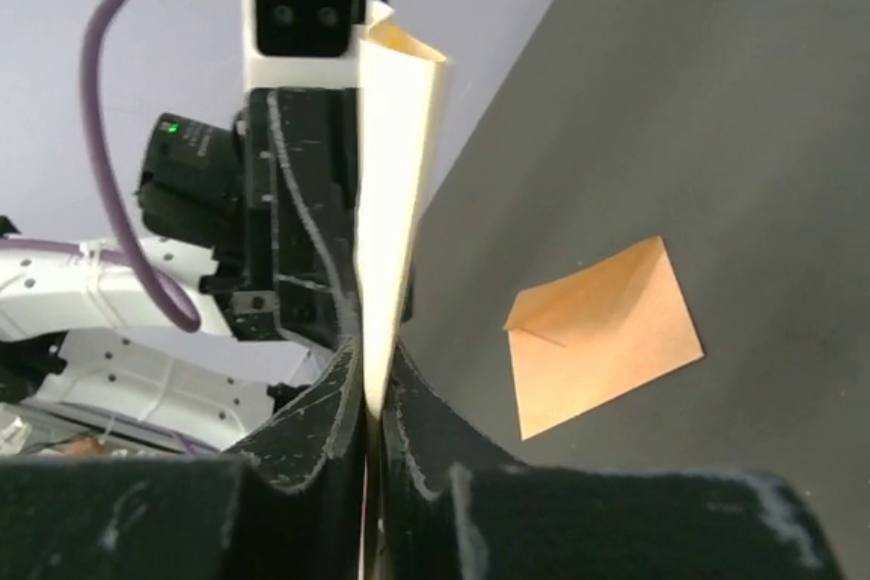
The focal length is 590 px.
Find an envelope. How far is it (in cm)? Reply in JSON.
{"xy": [593, 335], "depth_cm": 46.9}
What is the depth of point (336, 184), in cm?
22.4
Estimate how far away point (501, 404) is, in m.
0.526
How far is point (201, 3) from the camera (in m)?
0.718
